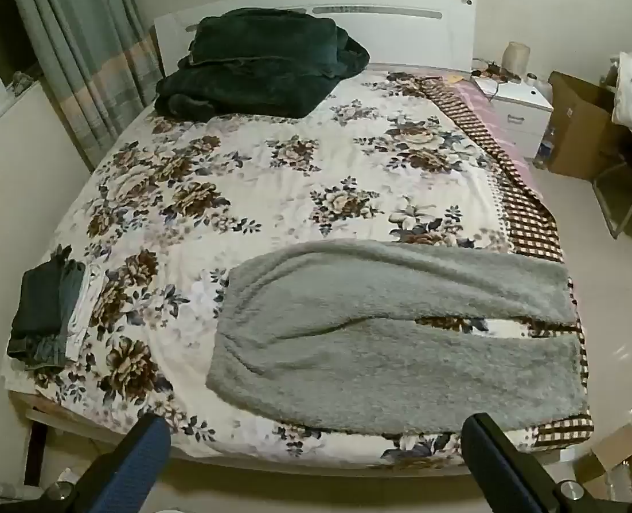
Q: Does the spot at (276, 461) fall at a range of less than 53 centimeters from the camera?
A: No
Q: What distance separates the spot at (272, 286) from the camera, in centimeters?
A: 84.6 centimeters
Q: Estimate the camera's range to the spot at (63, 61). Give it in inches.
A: 42.2 inches
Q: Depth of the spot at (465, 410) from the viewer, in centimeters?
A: 64.6 centimeters
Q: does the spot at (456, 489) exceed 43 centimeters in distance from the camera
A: Yes
